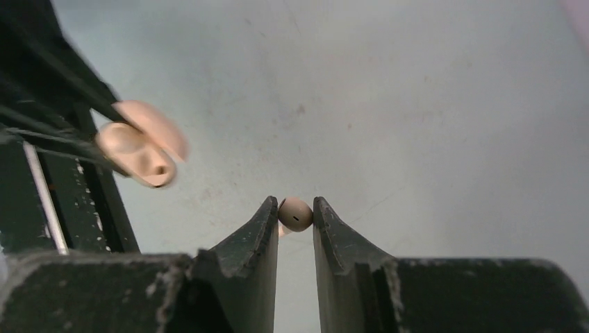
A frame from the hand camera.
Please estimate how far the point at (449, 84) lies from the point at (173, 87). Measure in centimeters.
39.2 centimeters
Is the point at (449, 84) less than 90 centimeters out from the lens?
Yes
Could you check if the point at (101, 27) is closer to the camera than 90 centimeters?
Yes
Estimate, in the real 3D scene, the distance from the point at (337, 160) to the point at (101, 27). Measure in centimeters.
38.2 centimeters
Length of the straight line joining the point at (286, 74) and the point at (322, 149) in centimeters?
11.8 centimeters
